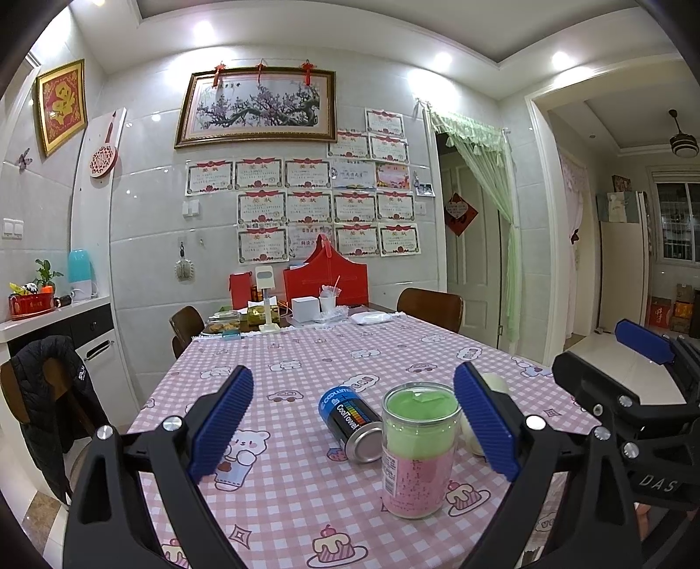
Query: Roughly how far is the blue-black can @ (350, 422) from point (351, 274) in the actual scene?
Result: Roughly 1065 millimetres.
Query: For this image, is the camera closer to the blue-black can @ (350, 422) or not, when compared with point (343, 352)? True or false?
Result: True.
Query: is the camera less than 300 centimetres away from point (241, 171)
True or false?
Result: True.
